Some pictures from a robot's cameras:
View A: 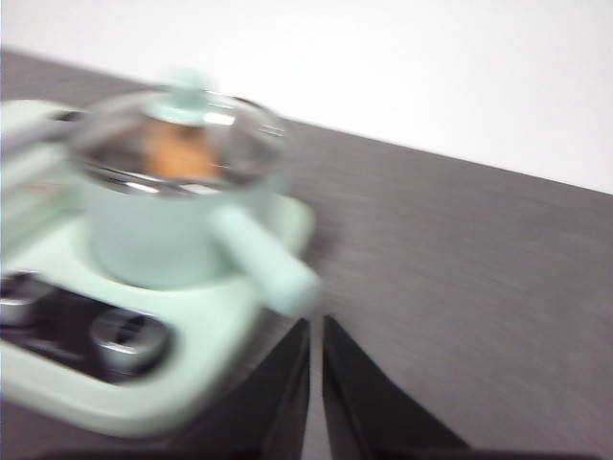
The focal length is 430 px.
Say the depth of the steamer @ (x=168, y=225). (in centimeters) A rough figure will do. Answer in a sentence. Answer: The camera's distance to the steamer @ (x=168, y=225) comes out to 28 cm.
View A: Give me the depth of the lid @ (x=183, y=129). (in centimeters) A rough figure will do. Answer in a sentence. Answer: Seen from the camera, the lid @ (x=183, y=129) lies at a depth of 32 cm.
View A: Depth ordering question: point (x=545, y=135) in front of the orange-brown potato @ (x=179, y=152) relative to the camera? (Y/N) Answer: N
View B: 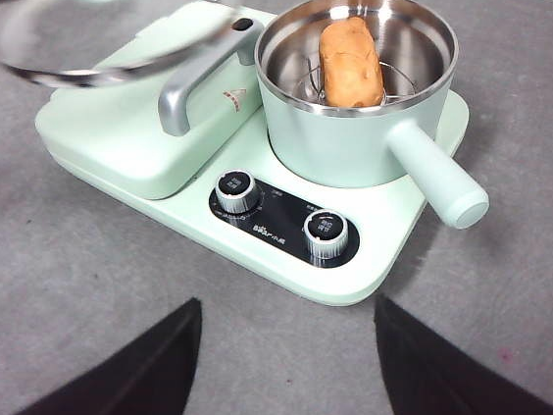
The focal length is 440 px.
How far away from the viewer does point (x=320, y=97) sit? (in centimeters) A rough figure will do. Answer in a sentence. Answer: From where the picture was taken, point (x=320, y=97) is about 40 cm away.
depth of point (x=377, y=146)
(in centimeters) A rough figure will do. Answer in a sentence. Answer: From the lens, point (x=377, y=146) is about 33 cm away.
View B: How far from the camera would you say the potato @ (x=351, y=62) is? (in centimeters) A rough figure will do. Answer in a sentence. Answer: The potato @ (x=351, y=62) sits 35 cm from the camera.
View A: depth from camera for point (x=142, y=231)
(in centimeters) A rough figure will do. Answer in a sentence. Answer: Point (x=142, y=231) appears at a camera distance of 28 cm.
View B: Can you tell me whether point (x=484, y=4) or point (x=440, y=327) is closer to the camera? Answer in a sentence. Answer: Between point (x=484, y=4) and point (x=440, y=327), the one that comes first in depth is point (x=440, y=327).
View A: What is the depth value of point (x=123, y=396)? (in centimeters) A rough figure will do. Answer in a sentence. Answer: The camera's distance to point (x=123, y=396) comes out to 24 cm.
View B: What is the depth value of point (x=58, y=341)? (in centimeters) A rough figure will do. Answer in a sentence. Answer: The distance between the lens and point (x=58, y=341) is 37 cm.
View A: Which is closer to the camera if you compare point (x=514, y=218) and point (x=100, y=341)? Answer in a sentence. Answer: Of the two, point (x=514, y=218) and point (x=100, y=341), the one nearest the camera is point (x=100, y=341).
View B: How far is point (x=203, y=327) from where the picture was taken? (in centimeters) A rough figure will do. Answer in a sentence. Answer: The camera is separated from point (x=203, y=327) by 37 cm.
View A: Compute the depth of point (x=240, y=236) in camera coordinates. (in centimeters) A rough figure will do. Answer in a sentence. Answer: The z-distance from the camera to point (x=240, y=236) is 27 cm.
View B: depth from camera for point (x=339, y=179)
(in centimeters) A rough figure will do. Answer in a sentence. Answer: The depth at point (x=339, y=179) is 36 cm.
